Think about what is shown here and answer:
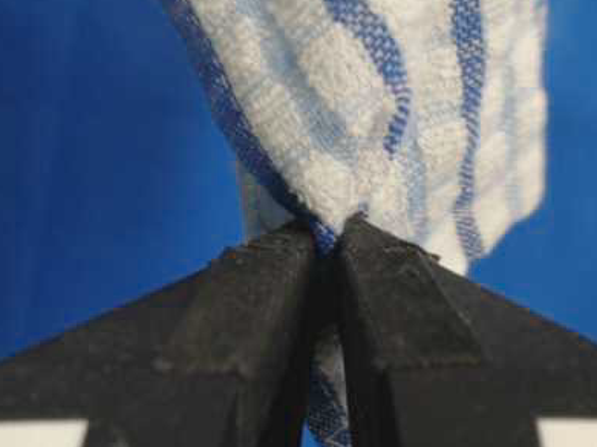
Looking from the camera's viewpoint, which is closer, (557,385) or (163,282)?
(557,385)

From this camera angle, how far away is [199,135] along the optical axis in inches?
15.18

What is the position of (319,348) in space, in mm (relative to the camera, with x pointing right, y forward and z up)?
(3, 156, -20)

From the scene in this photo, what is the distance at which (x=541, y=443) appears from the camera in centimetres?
7.8

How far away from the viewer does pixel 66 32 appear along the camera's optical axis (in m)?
0.39

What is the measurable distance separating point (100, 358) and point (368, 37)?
0.07 m

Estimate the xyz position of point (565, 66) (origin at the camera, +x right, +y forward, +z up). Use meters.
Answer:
(0.106, 0.385, 0.063)

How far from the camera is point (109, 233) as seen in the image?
38.1 centimetres

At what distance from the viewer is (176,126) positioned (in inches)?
15.20

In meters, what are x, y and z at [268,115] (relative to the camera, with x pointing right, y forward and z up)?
(-0.004, 0.140, 0.016)

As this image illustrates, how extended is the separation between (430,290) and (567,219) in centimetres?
27.4

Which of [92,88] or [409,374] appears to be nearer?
[409,374]

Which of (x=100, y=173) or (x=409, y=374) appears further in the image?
(x=100, y=173)

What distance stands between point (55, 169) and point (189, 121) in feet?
0.18

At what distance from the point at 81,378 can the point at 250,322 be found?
0.02 metres

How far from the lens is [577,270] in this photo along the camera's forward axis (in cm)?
37.0

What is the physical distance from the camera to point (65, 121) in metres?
0.39

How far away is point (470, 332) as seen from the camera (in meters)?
0.10

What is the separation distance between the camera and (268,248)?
0.14 metres

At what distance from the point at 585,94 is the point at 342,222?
263 millimetres

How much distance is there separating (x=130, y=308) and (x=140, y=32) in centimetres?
29.4
